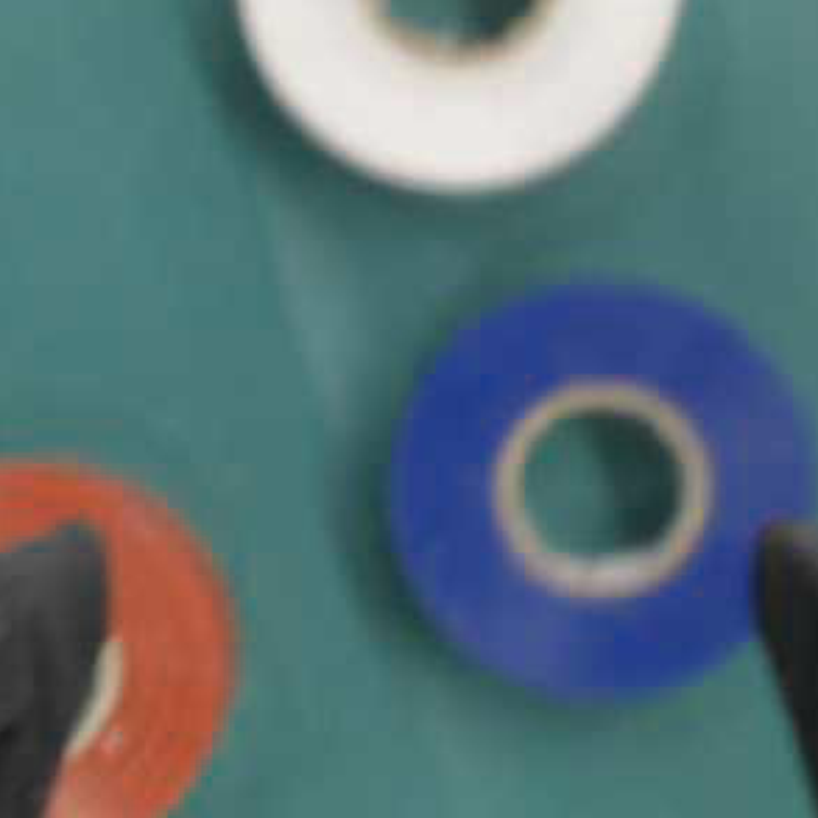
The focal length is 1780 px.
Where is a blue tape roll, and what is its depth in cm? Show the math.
Location: (593, 341)
Edges: (508, 673), (682, 302)
Span in pixels = sqrt((682 - 508)**2 + (673 - 302)**2) = 410 px
Physical span ~ 7.2 cm
Depth = focal length * physical span / span in pixels = 1780 * 7.2 / 410 = 31.3 cm
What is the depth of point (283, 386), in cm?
33.0
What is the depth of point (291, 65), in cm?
30.8
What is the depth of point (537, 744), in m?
0.332
